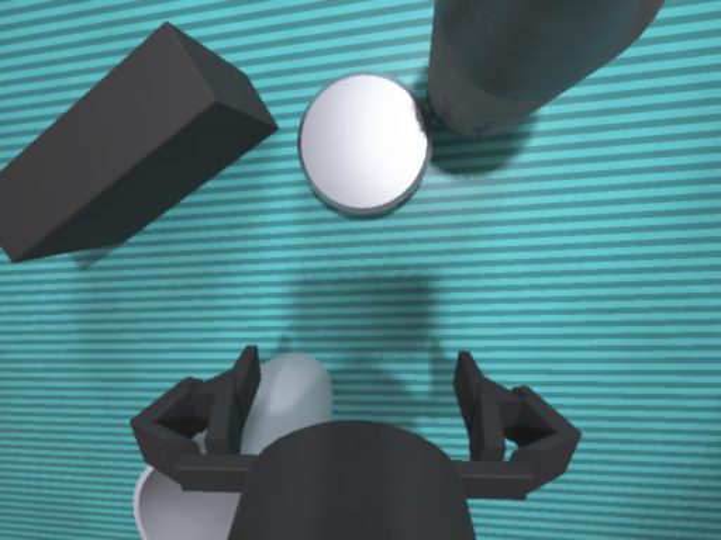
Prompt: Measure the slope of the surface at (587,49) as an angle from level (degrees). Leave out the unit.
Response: 62

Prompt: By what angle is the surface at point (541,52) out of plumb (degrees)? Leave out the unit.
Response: 29

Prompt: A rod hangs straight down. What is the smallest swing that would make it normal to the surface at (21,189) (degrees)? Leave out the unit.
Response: 0

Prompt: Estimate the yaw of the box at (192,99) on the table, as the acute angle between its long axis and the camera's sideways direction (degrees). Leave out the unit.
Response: 32

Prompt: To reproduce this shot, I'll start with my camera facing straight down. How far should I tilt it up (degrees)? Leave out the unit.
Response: 15

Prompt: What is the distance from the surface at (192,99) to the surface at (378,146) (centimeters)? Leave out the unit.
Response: 10

